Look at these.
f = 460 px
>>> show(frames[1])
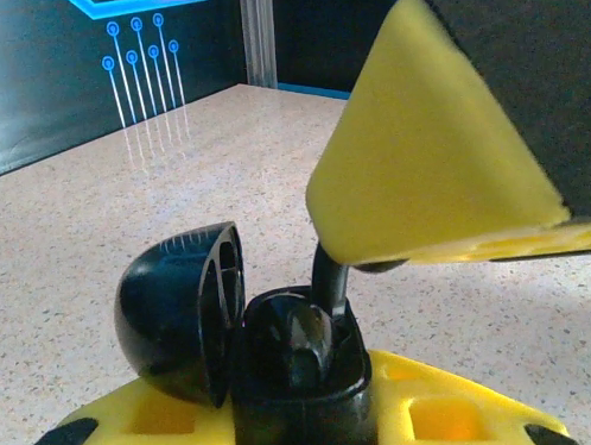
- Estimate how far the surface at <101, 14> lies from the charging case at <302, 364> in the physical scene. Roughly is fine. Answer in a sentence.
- A straight line from the charging case at <302, 364> to the surface at <101, 14> would be 24 inches long.
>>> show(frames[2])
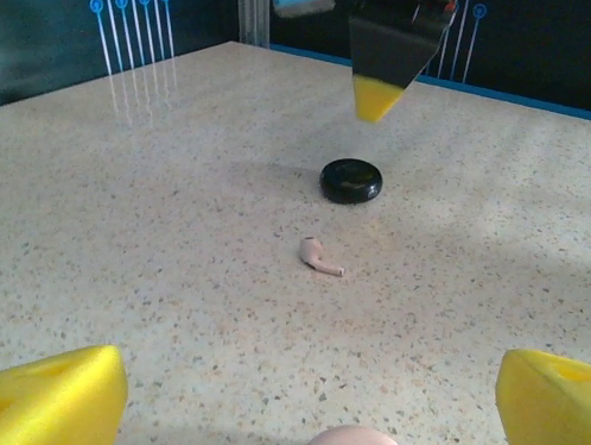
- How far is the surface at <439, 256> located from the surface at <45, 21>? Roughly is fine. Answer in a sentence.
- The surface at <439, 256> and the surface at <45, 21> sit about 20 inches from each other.
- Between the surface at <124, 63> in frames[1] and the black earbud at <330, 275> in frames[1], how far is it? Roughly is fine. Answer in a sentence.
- Between the black earbud at <330, 275> in frames[1] and the surface at <124, 63> in frames[1], the distance is 24 inches.
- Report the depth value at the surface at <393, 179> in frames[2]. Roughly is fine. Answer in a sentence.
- Looking through the camera, the surface at <393, 179> in frames[2] is about 15 inches away.
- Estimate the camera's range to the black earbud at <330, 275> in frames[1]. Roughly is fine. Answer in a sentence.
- The black earbud at <330, 275> in frames[1] appears at a camera distance of 3 inches.
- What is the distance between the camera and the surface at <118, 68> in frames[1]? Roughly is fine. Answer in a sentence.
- Relative to the camera, the surface at <118, 68> in frames[1] sits at a depth of 23 inches.
